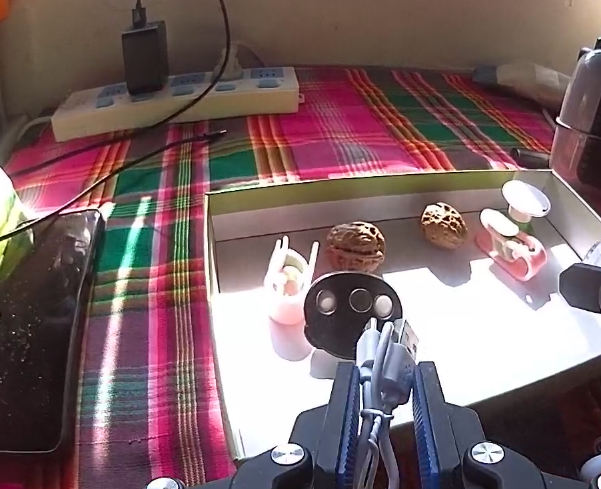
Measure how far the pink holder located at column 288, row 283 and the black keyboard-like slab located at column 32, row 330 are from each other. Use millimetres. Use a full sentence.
Going straight from the pink holder located at column 288, row 283 to the black keyboard-like slab located at column 32, row 330 covers 144 millimetres.

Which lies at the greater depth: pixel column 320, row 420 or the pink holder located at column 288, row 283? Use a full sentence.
When pixel column 320, row 420 and the pink holder located at column 288, row 283 are compared by camera distance, the farther is the pink holder located at column 288, row 283.

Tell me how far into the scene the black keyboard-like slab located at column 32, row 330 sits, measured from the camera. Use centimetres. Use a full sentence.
The estimated depth of the black keyboard-like slab located at column 32, row 330 from the camera is 18.3 centimetres.

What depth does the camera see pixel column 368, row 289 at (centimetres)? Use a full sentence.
In this image, the depth of pixel column 368, row 289 is roughly 19.1 centimetres.

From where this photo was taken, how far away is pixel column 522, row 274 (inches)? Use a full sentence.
Pixel column 522, row 274 has a depth from the camera of 8.6 inches.

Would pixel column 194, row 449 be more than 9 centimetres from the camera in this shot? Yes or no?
yes

